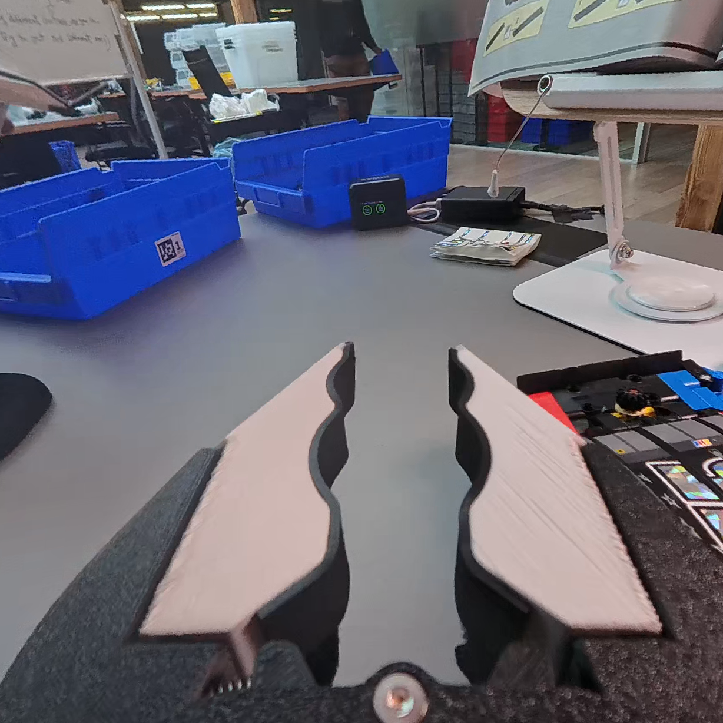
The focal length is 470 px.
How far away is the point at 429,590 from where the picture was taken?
200 millimetres

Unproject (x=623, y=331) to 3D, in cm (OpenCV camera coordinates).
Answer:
(20.4, -2.3, 35.1)

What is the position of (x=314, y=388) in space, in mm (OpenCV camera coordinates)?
(-10, 7, 113)

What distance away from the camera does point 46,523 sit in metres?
0.276

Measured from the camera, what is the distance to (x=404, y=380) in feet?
1.133

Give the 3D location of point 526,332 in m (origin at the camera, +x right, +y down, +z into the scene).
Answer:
(0.136, -0.023, 0.376)

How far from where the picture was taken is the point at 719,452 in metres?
0.154

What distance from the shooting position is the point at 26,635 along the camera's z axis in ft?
0.711

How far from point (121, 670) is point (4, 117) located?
0.504 metres

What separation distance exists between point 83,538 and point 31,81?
0.386 meters

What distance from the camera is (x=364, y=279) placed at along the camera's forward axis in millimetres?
518

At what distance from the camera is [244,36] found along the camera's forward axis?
162.38 inches

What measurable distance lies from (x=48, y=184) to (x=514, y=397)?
0.747 meters

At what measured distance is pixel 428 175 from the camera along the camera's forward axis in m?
0.783

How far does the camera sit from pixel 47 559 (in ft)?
0.831
